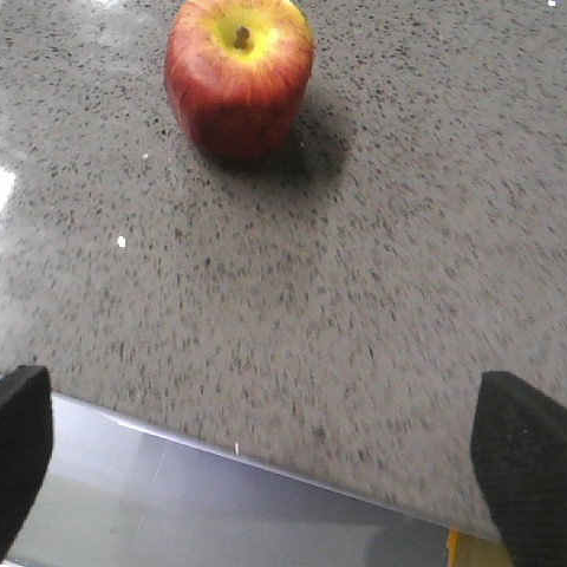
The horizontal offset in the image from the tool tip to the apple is 1.0 cm left.
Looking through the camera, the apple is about 23.6 cm away.
